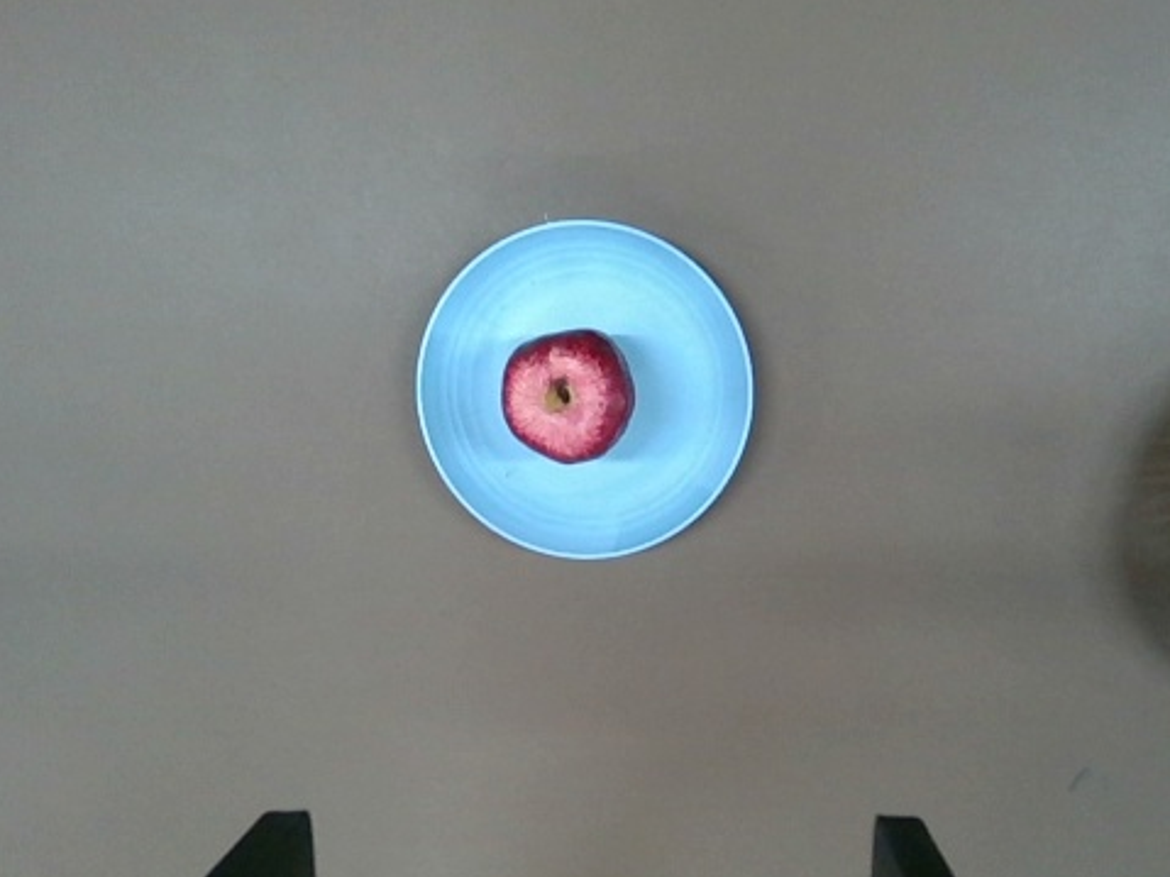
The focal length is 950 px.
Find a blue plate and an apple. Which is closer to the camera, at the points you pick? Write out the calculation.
Blue plate: at (555, 277), depth: about 56.1 cm
Apple: at (565, 379), depth: about 49.5 cm
Depths: 49.5 < 56.1
Closer to the camera: apple
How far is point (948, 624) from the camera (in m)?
0.608
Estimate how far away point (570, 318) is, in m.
0.568
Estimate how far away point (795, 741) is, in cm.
62.8
